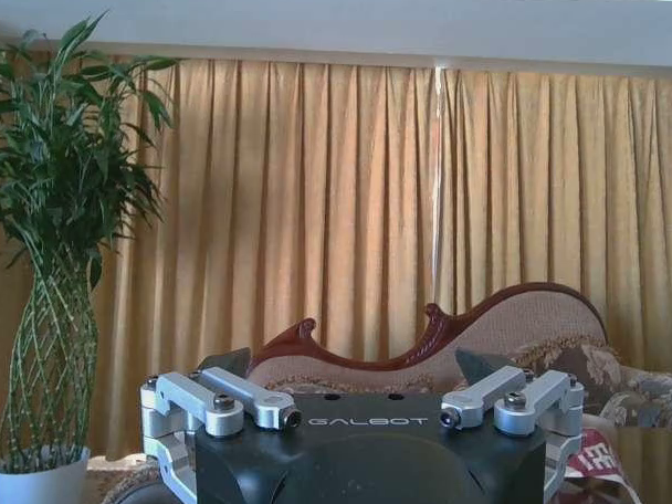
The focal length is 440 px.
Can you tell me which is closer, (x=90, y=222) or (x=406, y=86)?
(x=90, y=222)

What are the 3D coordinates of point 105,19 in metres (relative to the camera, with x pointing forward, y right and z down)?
(2.069, -1.103, -1.115)

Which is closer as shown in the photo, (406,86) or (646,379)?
(646,379)

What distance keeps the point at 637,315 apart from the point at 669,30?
1.515 m

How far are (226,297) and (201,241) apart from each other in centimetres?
35.1

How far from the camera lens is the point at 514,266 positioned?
258.3cm

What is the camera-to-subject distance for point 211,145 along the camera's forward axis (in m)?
2.524

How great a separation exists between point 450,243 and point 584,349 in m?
0.992

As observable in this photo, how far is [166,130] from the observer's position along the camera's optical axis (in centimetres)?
251.1

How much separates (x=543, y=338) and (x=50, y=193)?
6.877ft

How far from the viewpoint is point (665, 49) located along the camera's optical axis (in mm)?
2215

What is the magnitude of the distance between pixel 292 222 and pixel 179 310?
80.7cm

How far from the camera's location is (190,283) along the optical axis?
2469 mm

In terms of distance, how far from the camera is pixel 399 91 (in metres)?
2.600

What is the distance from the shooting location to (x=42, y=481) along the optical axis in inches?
62.27

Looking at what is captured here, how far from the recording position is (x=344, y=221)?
251.7cm

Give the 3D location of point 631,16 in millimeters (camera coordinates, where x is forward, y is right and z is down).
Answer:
(1936, 1308, -1045)

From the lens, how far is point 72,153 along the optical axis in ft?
5.634

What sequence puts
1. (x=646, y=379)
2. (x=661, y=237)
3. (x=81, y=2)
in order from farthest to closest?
(x=661, y=237)
(x=81, y=2)
(x=646, y=379)

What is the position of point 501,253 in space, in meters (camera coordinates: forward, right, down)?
(2.596, 0.981, 0.010)

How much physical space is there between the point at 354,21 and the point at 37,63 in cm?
171.3

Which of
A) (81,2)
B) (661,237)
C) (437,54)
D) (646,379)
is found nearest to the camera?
(646,379)
